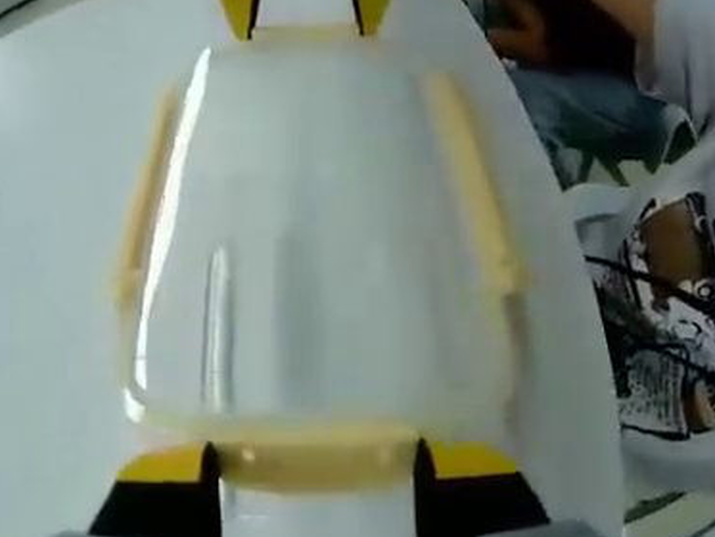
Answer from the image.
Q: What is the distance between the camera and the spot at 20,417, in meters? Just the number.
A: 0.218
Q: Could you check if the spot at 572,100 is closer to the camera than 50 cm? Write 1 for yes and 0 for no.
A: 0
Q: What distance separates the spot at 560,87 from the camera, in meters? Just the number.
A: 0.645
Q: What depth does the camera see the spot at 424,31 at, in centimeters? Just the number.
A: 39.1
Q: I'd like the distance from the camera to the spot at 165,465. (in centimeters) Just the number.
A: 8.6
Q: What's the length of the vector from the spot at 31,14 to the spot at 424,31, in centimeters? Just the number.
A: 360.8
